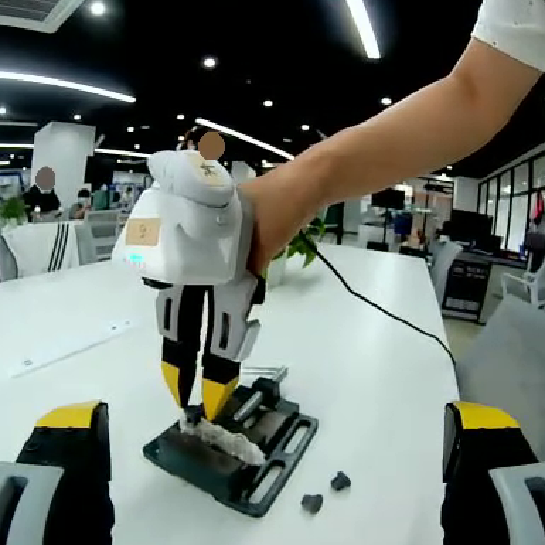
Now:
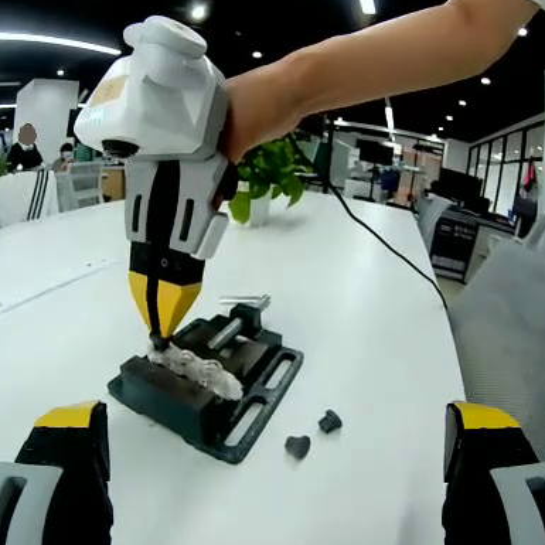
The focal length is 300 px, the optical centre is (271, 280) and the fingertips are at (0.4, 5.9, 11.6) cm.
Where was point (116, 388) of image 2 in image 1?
[152, 452]
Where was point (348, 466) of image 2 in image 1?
[356, 519]
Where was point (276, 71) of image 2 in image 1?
[296, 176]
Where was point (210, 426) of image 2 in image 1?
[236, 487]
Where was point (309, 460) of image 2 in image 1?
[321, 515]
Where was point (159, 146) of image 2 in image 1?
[194, 281]
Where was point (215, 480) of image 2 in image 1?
[240, 531]
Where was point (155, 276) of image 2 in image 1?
[188, 369]
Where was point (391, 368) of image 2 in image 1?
[398, 431]
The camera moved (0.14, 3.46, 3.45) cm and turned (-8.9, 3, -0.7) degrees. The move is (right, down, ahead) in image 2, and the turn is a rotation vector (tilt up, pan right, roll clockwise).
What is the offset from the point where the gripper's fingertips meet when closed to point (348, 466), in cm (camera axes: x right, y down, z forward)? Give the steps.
Match in image 1: (356, 519)
Lens distortion: too large to triangulate
Depth ~ 18.8 cm
Right of the camera ~ 5.8 cm
Down from the camera ~ 14.0 cm
Offset = (right, down, depth) - fingertips = (5.8, 14.0, 18.8) - (0.4, 5.9, 11.6) = (5.4, 8.1, 7.2) cm
Would closing now pinch that exact spot? no
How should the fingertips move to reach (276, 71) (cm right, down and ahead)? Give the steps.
Match in image 1: (296, 176)
Lens distortion: too large to triangulate
Depth ~ 16.9 cm
Right of the camera ~ 0.3 cm
Down from the camera ~ -14.2 cm
Offset = (right, down, depth) - fingertips = (0.3, -14.2, 16.9) - (0.4, 5.9, 11.6) = (-0.1, -20.1, 5.3) cm
Would closing now pinch that exact spot? no
